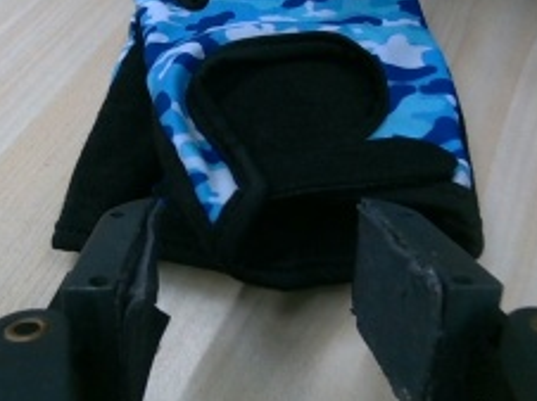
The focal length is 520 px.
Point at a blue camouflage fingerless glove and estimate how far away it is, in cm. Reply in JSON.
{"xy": [281, 112], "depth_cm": 11.9}
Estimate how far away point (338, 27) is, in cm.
14.0
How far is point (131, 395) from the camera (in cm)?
7.6
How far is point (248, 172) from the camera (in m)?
0.093
